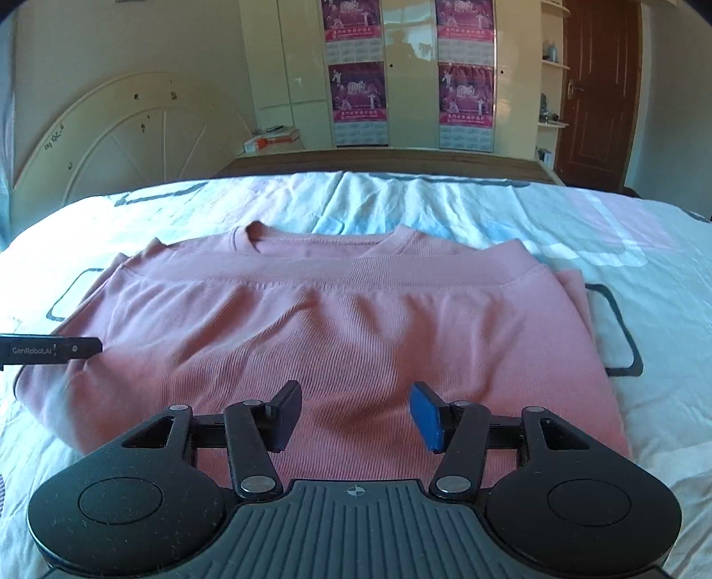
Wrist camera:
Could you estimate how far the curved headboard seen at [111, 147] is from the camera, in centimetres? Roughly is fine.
approx. 99 centimetres
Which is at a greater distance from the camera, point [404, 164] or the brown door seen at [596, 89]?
the brown door seen at [596, 89]
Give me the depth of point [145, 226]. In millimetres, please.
approx. 449 millimetres
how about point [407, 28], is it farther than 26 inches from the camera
yes
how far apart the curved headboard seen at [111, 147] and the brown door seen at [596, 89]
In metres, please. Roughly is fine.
approx. 3.47 metres
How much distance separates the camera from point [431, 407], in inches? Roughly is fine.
approx. 4 inches
